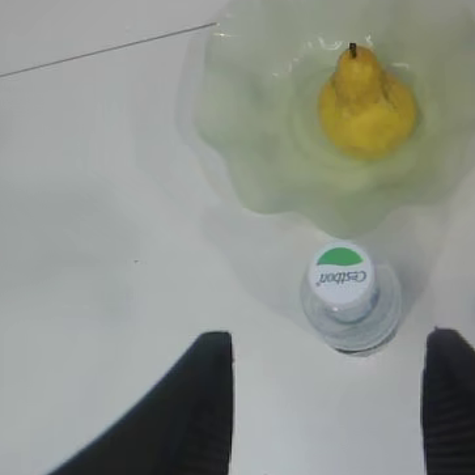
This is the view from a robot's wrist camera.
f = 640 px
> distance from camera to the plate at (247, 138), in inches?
~19.3 in
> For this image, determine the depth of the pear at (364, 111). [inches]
~17.6 in
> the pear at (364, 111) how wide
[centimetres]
~7.2 cm
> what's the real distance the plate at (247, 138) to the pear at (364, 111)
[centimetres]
~9.7 cm
